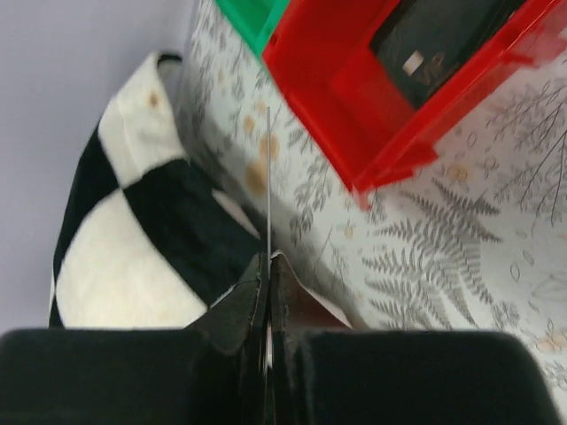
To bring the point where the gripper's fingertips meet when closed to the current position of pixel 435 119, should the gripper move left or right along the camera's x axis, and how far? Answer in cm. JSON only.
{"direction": "right", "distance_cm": 7.8}

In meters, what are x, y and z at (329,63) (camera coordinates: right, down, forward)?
(0.034, -0.113, 0.291)

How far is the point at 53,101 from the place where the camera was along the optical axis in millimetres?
440

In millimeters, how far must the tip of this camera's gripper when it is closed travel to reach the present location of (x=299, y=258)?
244

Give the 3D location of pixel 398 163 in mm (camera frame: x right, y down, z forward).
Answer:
(65, -28, 218)

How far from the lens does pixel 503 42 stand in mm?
161

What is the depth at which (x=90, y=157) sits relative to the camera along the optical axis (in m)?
0.381

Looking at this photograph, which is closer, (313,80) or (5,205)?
(313,80)

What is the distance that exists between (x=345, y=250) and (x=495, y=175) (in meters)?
0.139

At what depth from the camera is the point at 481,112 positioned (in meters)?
0.246

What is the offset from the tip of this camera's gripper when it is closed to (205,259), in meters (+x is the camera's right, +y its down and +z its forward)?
(-0.059, 0.019, 0.161)

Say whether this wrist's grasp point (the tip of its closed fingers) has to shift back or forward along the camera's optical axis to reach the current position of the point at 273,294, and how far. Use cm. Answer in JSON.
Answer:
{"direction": "back", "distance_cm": 4.7}

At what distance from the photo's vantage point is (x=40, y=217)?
53.5cm

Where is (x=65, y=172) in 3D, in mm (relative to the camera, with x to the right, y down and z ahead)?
(-299, -55, 513)

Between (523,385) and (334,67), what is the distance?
0.969ft

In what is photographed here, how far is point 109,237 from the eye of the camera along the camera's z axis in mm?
333

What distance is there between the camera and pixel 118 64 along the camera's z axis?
0.460 m

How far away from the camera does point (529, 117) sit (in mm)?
228

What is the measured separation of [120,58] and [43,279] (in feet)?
1.297

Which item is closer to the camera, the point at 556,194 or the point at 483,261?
the point at 556,194

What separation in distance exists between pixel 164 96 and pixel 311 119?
0.184 metres

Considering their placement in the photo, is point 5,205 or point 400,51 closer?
point 400,51

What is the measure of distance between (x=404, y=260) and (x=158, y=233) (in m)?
0.204

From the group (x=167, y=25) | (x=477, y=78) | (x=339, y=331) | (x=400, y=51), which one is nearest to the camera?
(x=339, y=331)

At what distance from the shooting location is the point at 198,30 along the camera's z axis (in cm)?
44.4

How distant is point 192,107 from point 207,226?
218 mm

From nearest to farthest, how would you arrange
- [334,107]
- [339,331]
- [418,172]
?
1. [339,331]
2. [418,172]
3. [334,107]
